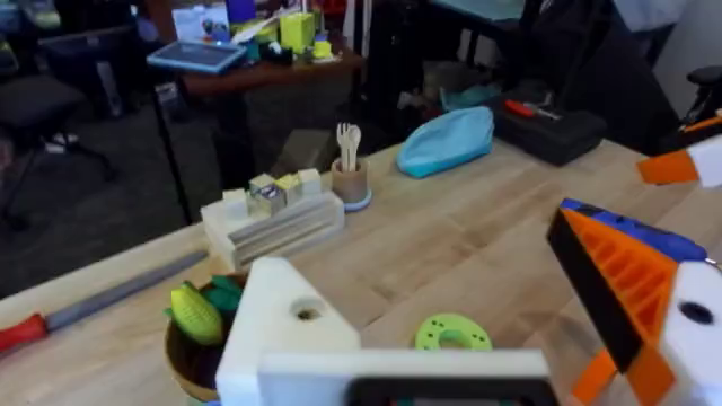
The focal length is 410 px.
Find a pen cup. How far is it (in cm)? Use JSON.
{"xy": [350, 182], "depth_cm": 66.3}
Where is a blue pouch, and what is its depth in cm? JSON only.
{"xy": [449, 141], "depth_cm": 78.5}
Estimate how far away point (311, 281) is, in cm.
56.8
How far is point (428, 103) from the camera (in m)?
2.088
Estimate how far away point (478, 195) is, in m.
0.739
